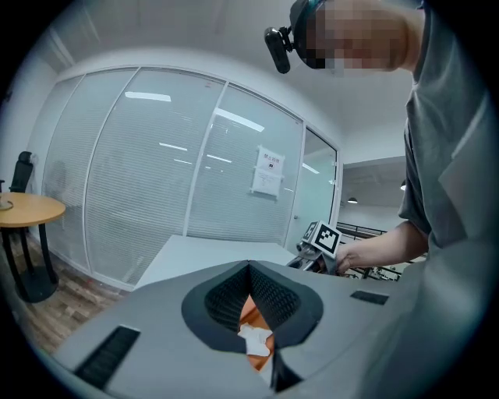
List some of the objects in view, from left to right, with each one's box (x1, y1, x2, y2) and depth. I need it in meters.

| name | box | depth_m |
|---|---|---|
| white paper sign | [252, 168, 281, 196] | 1.182 |
| white paper sign | [257, 146, 285, 176] | 1.183 |

